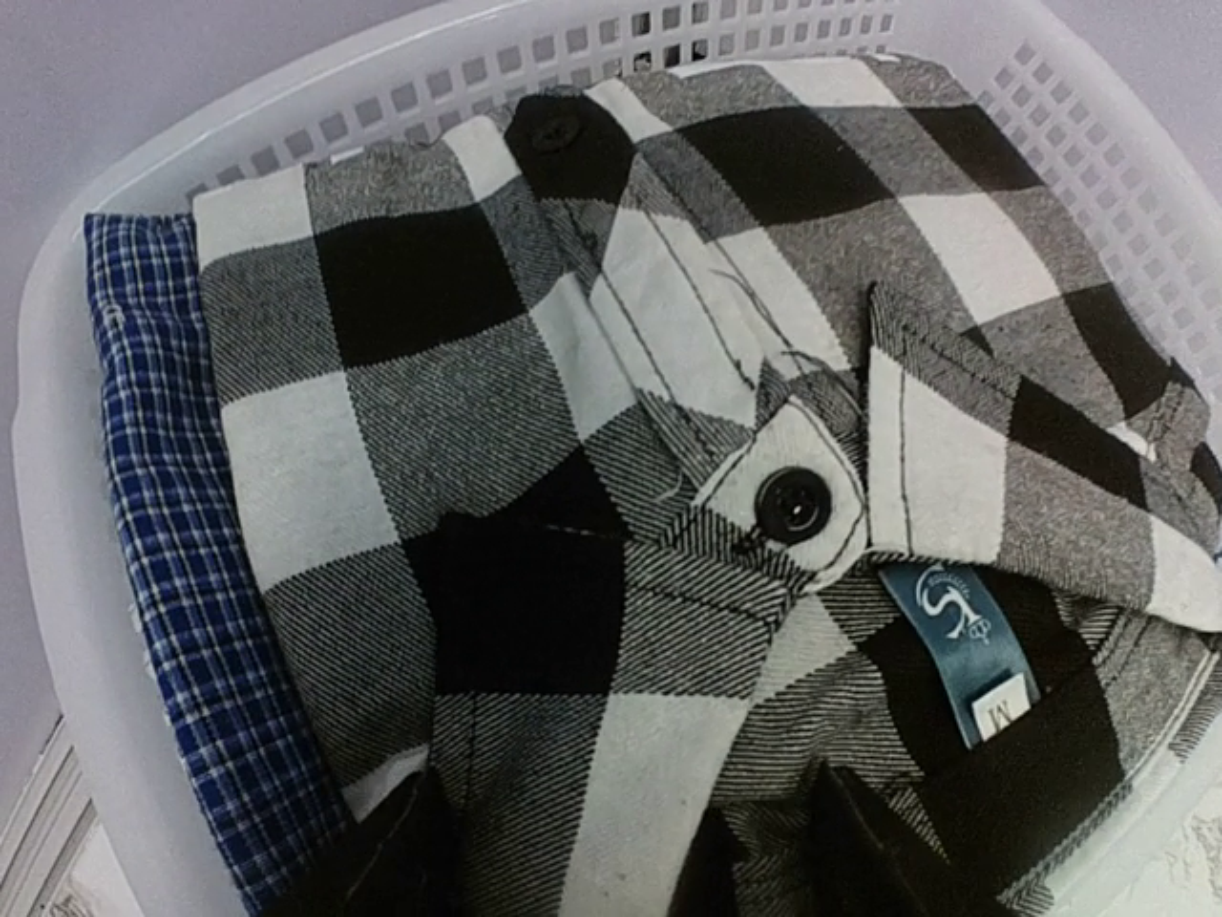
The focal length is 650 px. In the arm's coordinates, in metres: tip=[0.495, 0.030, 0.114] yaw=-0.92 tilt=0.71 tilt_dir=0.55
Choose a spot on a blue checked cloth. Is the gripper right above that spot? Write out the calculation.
Blue checked cloth: at (264, 784)
Where the gripper would land: (628, 806)
Offset right in the image ≈ -0.058 m
Offset up in the image ≈ 0.001 m
Image right, in the arm's axes = (cos(yaw), sin(yaw)) = (cos(-0.92), sin(-0.92)) = (0.606, -0.796)
Image up, in the arm's axes = (-sin(yaw), cos(yaw)) = (0.796, 0.606)
Move = offset right × image right + offset up × image up = -0.058 × (0.606, -0.796) + 0.001 × (0.796, 0.606) = (-0.034, 0.047) m
Goal = tip + move = (0.495, 0.030) + (-0.034, 0.047) = (0.461, 0.077) m
Distance to move = √((-0.034)² + 0.047²) = 0.058 m
Lined up (within 0.02 m)? 0.058 ≥ 0.02, so no
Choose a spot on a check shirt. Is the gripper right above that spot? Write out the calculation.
Check shirt: at (527, 352)
Where the gripper would land: (628, 806)
Offset right in the image ≈ -0.017 m
Offset up in the image ≈ 0.080 m
Image right, in the arm's axes = (cos(yaw), sin(yaw)) = (cos(-0.92), sin(-0.92)) = (0.606, -0.796)
Image up, in the arm's axes = (-sin(yaw), cos(yaw)) = (0.796, 0.606)
Move = offset right × image right + offset up × image up = -0.017 × (0.606, -0.796) + 0.080 × (0.796, 0.606) = (0.053, 0.062) m
Goal = tip + move = (0.495, 0.030) + (0.053, 0.062) = (0.548, 0.092) m
Distance to move = √(0.053² + 0.062²) = 0.082 m
Lined up (within 0.02 m)? 0.082 ≥ 0.02, so no
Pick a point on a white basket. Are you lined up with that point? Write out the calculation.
White basket: at (409, 77)
Where the gripper would land: (628, 806)
Offset right in the image ≈ -0.055 m
Offset up in the image ≈ 0.166 m
Image right, in the arm's axes = (cos(yaw), sin(yaw)) = (cos(-0.92), sin(-0.92)) = (0.606, -0.796)
Image up, in the arm's axes = (-sin(yaw), cos(yaw)) = (0.796, 0.606)
Move = offset right × image right + offset up × image up = -0.055 × (0.606, -0.796) + 0.166 × (0.796, 0.606) = (0.099, 0.144) m
Goal = tip + move = (0.495, 0.030) + (0.099, 0.144) = (0.594, 0.174) m
Distance to move = √(0.099² + 0.144²) = 0.175 m
Lined up (within 0.02 m)? 0.175 ≥ 0.02, so no
